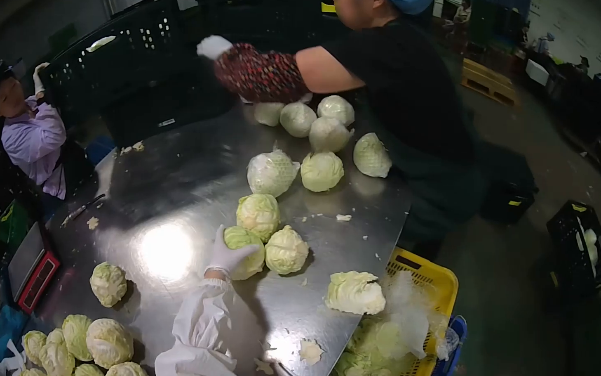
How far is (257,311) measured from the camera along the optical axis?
0.559 metres

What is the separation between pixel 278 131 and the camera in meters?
1.110

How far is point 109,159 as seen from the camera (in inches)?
43.15

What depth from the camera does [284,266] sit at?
0.558 m

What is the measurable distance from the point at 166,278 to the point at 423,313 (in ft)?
2.936

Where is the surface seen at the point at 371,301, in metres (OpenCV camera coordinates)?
(0.167, 0.268, 0.542)

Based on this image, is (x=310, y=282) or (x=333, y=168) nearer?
(x=310, y=282)

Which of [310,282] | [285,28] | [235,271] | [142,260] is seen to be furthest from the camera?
[285,28]

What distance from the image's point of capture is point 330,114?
911mm

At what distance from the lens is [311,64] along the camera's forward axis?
47.6cm

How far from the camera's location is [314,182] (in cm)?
73.3

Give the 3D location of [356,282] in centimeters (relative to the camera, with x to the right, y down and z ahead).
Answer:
(13.5, 22.8, 57.2)

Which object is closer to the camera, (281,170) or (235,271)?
(235,271)

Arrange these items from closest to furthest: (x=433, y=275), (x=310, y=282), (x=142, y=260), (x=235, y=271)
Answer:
(x=235, y=271)
(x=310, y=282)
(x=142, y=260)
(x=433, y=275)

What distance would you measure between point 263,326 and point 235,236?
0.229m

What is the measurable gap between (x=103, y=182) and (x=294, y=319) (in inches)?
43.28

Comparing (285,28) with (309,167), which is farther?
(285,28)

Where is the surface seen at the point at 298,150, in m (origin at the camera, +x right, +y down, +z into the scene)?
(-0.009, -0.147, 0.999)

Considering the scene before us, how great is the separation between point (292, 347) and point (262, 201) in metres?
0.362

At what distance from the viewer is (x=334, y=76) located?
0.477m

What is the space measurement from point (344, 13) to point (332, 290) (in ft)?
2.318

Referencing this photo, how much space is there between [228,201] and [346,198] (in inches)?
14.84

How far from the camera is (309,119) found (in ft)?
2.983
